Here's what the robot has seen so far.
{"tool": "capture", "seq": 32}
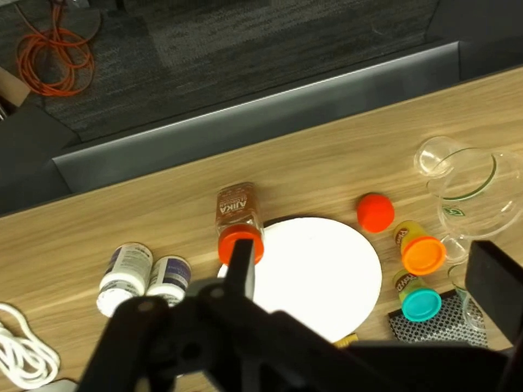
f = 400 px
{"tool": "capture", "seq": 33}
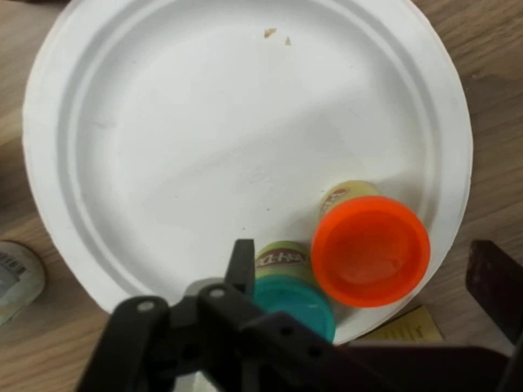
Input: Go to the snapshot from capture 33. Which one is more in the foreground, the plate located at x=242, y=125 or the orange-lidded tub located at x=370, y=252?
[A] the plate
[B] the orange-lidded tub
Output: B
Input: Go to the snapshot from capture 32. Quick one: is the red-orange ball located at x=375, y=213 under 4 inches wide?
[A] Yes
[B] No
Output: A
